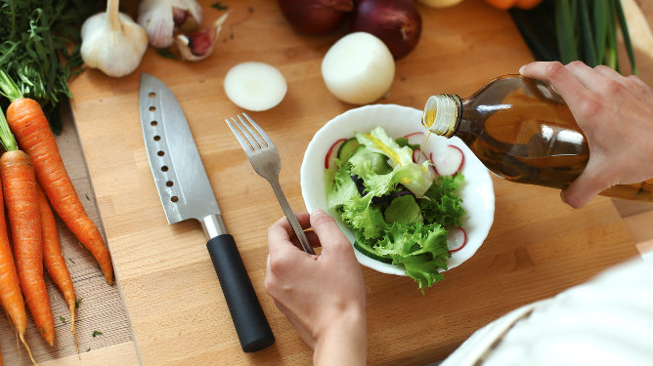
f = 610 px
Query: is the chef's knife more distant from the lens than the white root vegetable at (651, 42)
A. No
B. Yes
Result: A
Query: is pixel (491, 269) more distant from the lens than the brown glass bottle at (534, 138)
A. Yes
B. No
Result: A
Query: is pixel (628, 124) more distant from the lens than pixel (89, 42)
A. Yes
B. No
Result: B
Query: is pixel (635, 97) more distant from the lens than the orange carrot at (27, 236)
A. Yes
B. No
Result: B
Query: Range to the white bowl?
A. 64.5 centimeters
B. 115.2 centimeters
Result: A
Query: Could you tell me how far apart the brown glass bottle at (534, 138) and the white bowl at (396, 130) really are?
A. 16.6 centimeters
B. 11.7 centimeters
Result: A
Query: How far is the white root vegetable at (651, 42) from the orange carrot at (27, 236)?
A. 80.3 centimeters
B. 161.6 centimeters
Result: A
